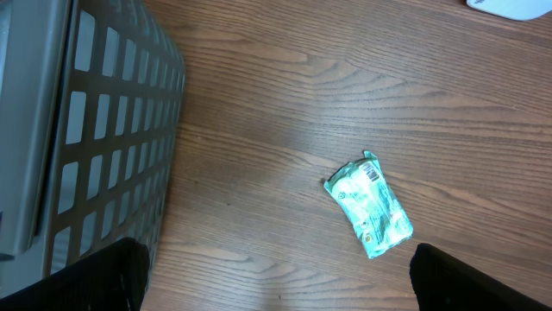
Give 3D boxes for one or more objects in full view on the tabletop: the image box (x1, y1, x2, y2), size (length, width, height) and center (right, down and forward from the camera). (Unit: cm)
- teal plastic packet: [324, 151, 413, 258]; [11.7, 7.3, 3.9]; [12.2, 6.3, 36.3] cm

